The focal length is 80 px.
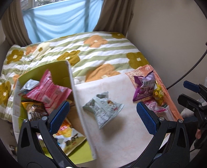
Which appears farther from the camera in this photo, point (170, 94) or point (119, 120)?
point (170, 94)

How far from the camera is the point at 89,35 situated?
3.046 ft

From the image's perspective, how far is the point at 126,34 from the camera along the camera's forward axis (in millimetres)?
1187

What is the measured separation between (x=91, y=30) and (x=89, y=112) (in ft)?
4.66

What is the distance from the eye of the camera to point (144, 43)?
35.71 inches

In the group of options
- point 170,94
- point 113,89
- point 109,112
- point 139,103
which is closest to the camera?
point 139,103

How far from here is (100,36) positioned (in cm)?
95.0

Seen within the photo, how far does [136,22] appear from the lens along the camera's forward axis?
900 mm

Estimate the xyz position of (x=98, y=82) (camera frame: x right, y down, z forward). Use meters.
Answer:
(-0.020, 0.015, 0.370)

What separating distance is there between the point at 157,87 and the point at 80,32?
1.42 metres

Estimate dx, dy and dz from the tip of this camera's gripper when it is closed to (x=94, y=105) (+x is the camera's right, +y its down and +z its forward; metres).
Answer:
(-0.029, 0.051, 0.114)

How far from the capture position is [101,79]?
38.8 cm

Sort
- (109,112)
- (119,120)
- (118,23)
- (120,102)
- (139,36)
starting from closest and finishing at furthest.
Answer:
(109,112), (119,120), (120,102), (139,36), (118,23)

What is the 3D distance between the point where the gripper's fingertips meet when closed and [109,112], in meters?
0.12

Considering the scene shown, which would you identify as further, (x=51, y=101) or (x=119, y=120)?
(x=119, y=120)

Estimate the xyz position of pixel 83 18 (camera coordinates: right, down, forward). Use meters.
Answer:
(-0.321, -1.011, 1.008)

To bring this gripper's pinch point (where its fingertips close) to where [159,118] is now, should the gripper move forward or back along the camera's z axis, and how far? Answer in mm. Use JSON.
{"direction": "back", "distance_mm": 69}

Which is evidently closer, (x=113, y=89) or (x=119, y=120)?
(x=119, y=120)

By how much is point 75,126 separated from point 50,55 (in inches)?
30.97

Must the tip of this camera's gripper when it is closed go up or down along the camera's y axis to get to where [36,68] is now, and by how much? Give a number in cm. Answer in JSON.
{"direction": "up", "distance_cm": 7.4}

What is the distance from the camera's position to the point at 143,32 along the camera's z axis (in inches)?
33.60

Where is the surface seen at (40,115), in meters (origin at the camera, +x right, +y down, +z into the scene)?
(-0.216, 0.126, 0.185)

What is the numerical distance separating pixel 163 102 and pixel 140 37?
3.223 ft

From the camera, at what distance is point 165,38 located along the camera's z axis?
58.4cm

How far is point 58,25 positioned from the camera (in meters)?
0.93

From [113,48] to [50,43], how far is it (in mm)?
793

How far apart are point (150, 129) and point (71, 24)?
1.48 meters
